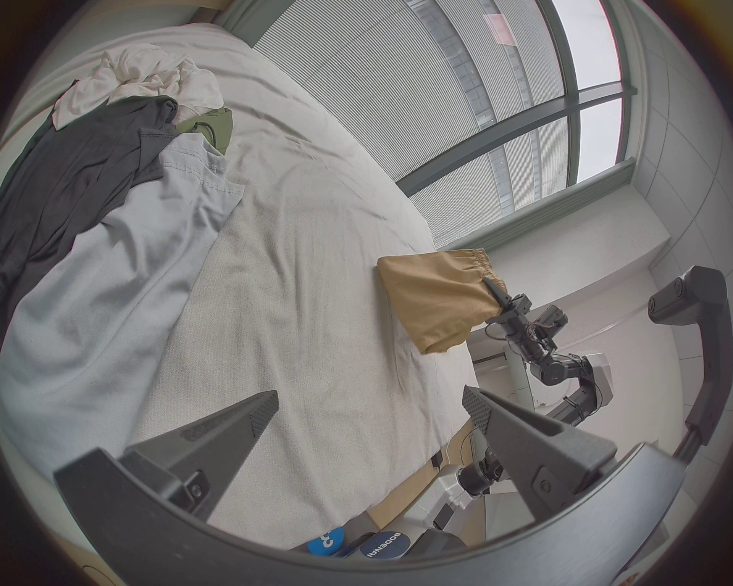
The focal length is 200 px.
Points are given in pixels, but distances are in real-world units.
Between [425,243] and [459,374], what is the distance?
76.3 cm

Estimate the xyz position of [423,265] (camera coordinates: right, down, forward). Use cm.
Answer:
(13.3, -6.5, 44.5)

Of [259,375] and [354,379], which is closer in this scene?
[259,375]

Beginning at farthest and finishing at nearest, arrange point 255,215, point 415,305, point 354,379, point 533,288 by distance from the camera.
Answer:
point 533,288
point 415,305
point 354,379
point 255,215

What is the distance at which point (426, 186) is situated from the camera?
1.375m

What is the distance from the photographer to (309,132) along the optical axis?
503 mm

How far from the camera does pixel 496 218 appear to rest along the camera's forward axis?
5.505 feet

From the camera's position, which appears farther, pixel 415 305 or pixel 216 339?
pixel 415 305

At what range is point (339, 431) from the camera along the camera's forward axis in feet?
0.808

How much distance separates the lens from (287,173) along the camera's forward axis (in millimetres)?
359

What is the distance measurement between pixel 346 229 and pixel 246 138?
0.976ft

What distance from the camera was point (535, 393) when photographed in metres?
1.741

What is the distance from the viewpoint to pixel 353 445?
0.820 ft

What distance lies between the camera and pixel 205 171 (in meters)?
0.190

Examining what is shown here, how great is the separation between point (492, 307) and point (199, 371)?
457mm

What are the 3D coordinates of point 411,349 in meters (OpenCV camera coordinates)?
(0.119, 0.145, 0.495)

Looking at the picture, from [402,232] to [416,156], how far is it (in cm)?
87.2

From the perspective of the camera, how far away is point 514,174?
125.5 centimetres

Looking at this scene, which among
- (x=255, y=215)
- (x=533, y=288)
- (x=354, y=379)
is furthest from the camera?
(x=533, y=288)

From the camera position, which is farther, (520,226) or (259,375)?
(520,226)

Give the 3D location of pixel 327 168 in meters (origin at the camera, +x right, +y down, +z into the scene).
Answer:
(-0.108, -0.359, 0.501)

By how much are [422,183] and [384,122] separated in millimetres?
518

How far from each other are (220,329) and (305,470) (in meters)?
0.192
